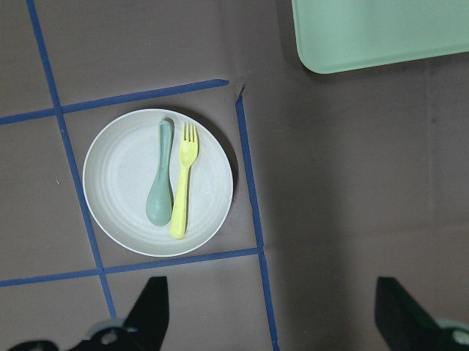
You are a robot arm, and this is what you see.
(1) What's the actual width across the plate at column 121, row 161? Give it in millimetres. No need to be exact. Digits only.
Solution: 201
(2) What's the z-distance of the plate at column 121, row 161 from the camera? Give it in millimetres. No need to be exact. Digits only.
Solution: 470
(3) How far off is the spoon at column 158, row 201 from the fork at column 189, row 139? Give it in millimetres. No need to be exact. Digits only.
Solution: 97
